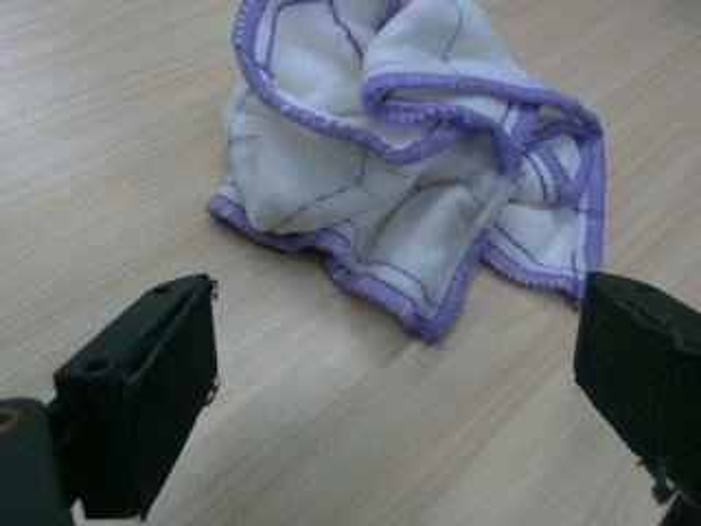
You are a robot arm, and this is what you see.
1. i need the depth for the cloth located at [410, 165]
12.6 centimeters.
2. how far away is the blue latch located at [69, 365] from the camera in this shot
Can't see any blue latch.
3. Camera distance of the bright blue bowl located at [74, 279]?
Not visible.
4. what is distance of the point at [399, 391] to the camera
13.4 centimeters.
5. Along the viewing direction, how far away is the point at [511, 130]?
14.2 centimeters.
